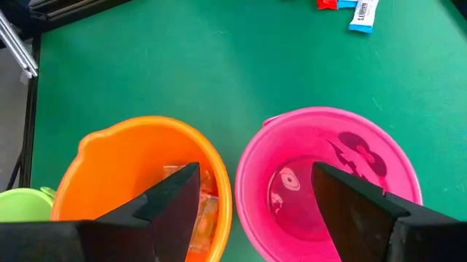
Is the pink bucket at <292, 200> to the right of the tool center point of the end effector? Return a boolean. True
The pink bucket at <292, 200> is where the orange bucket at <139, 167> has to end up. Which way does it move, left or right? Right
